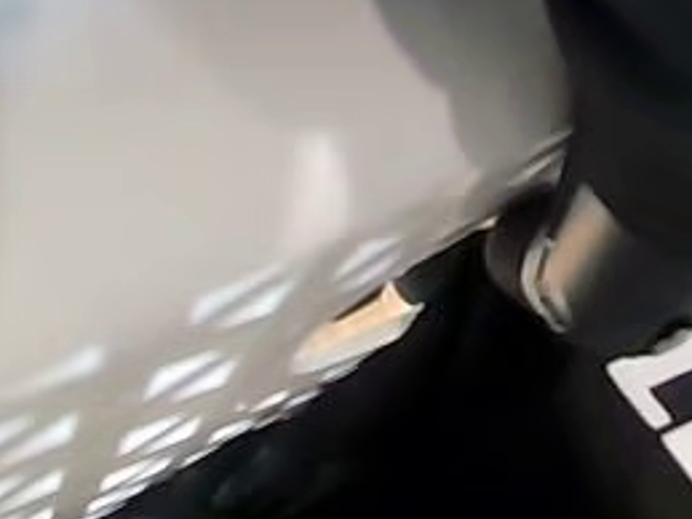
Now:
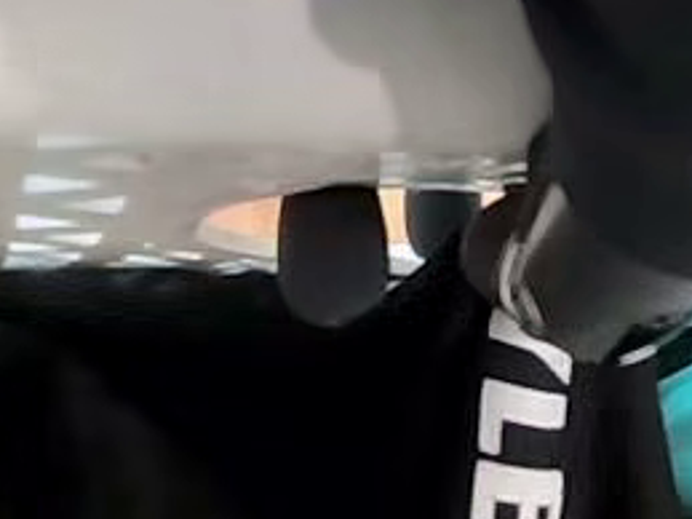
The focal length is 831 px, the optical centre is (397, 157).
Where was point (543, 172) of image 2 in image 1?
on the gripper
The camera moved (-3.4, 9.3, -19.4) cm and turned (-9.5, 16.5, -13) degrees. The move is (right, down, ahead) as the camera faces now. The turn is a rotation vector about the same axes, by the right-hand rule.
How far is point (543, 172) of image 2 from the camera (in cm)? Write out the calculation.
In image 1: it moves with the camera, so can't triangulate
Depth: about 8.7 cm
